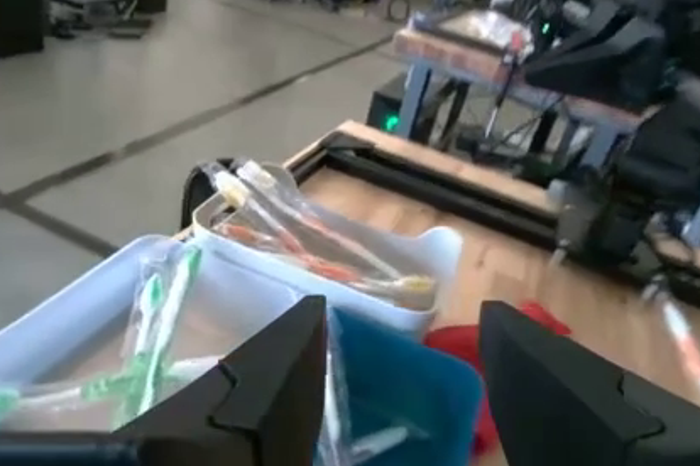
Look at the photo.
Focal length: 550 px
Sideways distance, fingertips to the teal bin located at (415, 387)? Report lengths in inches. Number only. Positive means right.
Answer: +1.1
The teal bin located at (415, 387) - up or down from the gripper's centerline in the wrist image?
Answer: down
